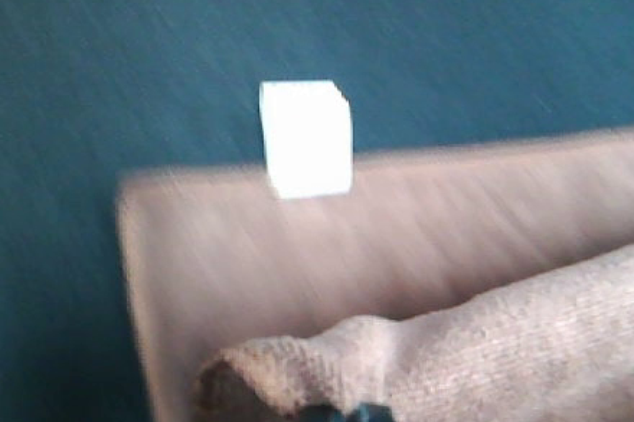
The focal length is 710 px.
- what depth is the small white tag at
A rough figure will do. Say it as you would aloud.
- Twenty-six centimetres.
- How wide is the small white tag from the gripper's point of view? A rough figure will do. Say it as you would aloud.
- Three centimetres.
